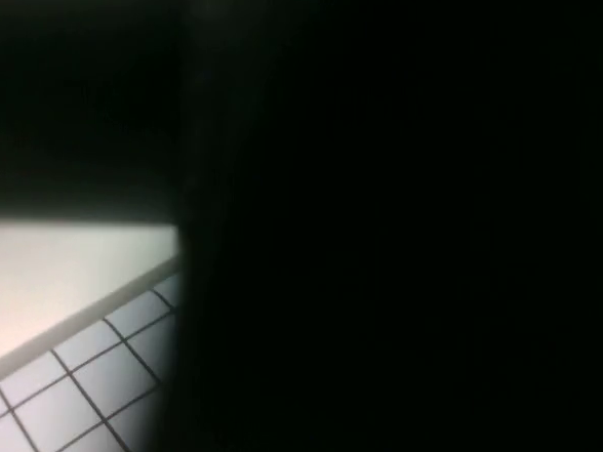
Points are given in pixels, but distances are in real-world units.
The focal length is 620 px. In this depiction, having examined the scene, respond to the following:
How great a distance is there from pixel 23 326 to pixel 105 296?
62mm

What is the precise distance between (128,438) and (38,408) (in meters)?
0.069

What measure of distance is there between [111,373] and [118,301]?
0.070 metres

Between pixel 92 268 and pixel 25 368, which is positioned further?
pixel 92 268

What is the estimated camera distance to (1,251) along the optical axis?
53.8 cm

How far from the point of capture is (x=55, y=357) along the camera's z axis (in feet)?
1.462

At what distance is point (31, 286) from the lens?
19.83 inches

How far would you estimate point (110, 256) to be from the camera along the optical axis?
52.5 cm

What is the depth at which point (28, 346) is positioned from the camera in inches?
17.93

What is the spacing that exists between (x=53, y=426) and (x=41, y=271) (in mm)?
159

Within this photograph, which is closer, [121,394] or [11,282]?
[121,394]

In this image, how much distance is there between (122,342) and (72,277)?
93mm

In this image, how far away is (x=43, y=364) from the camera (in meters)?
0.442

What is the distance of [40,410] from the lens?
1.344ft

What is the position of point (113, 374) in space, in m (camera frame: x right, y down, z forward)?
(-0.129, 0.102, 0.427)

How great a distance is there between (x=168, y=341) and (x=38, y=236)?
190mm

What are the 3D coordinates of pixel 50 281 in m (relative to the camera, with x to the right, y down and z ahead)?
(-0.203, 0.045, 0.506)

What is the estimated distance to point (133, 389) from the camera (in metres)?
0.417

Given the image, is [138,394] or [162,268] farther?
[162,268]

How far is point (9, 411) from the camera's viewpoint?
1.357 ft

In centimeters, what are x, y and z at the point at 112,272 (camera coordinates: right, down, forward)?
(-15.5, 3.8, 51.0)
